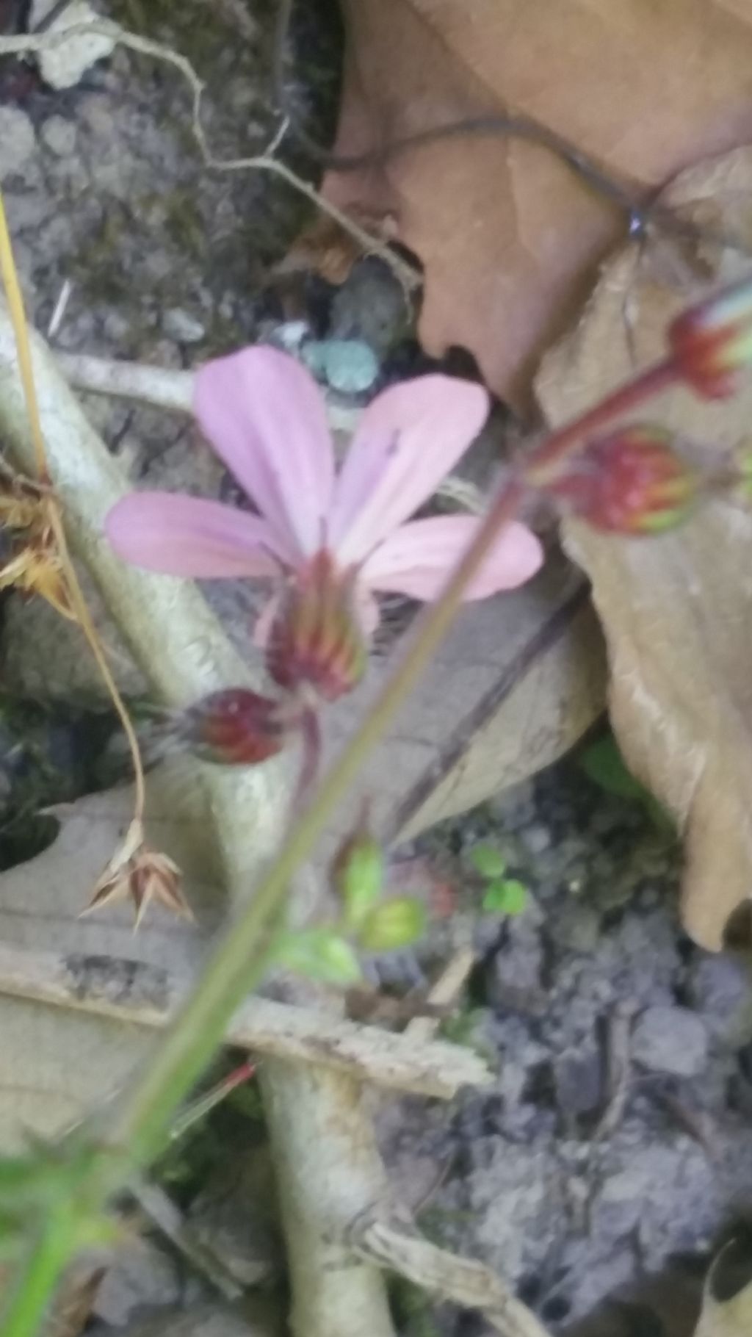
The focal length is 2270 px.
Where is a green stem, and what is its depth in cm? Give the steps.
Pixel: (275, 883)
Edge pixels: (125, 1144), (515, 482)
Apparent size = sqrt((515 - 125)^2 + (1144 - 482)^2) = 768 px
Actual size ≈ 2.7 cm
Depth = focal length * actual size / apparent size = 2270 * 2.7 / 768 = 8.0 cm
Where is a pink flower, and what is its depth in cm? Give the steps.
Pixel: (318, 495)
Edge pixels: (117, 503), (538, 543)
Apparent size = sqrt((538 - 117)^2 + (543 - 503)^2) = 423 px
Actual size ≈ 1.7 cm
Depth = focal length * actual size / apparent size = 2270 * 1.7 / 423 = 9.1 cm
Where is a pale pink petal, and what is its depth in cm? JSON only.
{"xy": [272, 438], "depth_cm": 9.4}
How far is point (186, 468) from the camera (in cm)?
13.2
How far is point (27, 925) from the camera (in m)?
0.12
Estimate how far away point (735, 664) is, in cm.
13.0
